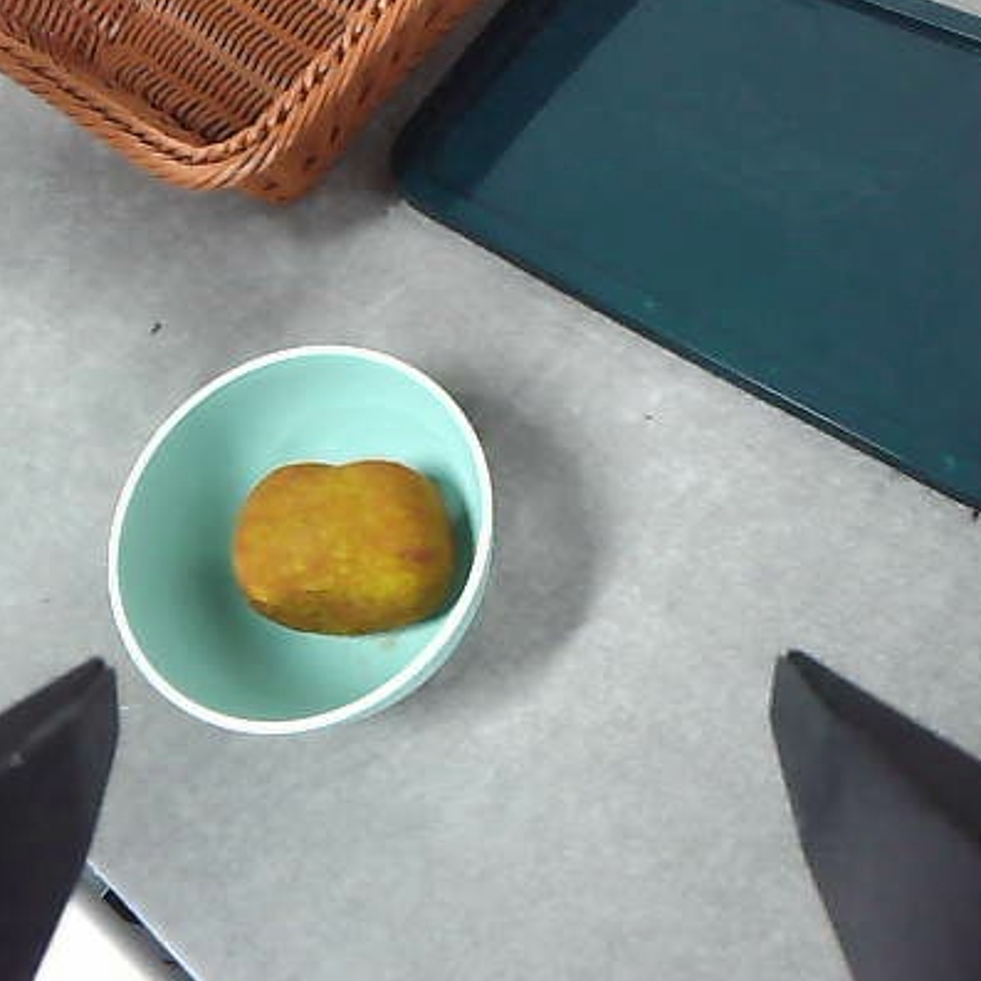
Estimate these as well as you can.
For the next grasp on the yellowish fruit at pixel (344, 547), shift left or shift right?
Left.

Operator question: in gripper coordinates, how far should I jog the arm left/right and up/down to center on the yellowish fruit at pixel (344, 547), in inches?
Left 1.2 in and down 3.3 in.

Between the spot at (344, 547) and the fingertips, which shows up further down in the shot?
The fingertips.

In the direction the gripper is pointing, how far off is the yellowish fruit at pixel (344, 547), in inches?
7.6 in.

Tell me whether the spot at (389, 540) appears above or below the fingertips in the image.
Above.

